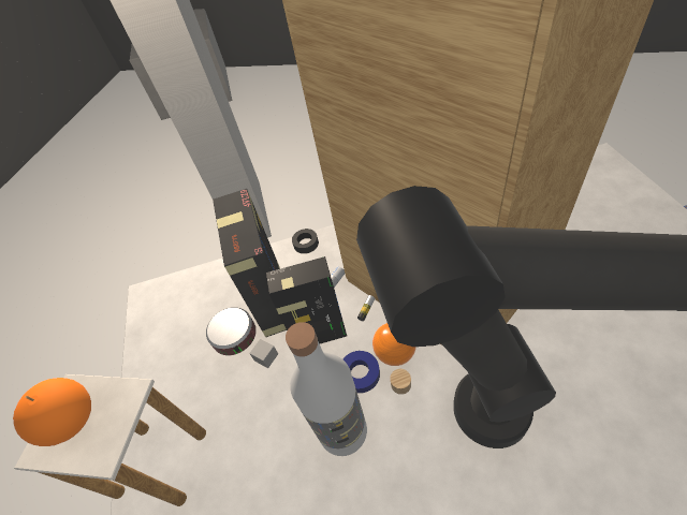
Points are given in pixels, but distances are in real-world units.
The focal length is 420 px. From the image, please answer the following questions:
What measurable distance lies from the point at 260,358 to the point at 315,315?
12.7cm

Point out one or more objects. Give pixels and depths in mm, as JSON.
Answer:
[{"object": "cylinder", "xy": [400, 381], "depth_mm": 665}, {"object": "box", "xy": [248, 256], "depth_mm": 616}, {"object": "bottle", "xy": [325, 393], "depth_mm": 475}]

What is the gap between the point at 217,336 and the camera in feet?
2.467

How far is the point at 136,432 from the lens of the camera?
68.3 cm

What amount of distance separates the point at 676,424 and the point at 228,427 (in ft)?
2.167

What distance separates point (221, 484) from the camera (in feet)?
2.063

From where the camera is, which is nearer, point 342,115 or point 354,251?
point 342,115

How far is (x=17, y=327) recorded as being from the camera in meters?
2.104

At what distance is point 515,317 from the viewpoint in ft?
2.404

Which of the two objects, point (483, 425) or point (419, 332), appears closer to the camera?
point (419, 332)

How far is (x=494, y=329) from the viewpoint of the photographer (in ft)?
1.240

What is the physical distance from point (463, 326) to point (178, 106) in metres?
1.619

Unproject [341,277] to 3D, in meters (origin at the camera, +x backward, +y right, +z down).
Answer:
(-0.830, -0.003, 0.039)

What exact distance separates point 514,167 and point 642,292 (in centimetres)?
14.2

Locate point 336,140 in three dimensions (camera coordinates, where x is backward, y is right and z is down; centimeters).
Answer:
(-54.3, -0.9, -15.1)

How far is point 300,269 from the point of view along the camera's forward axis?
2.076ft

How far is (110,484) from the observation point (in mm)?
612

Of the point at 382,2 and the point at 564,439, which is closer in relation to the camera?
the point at 382,2
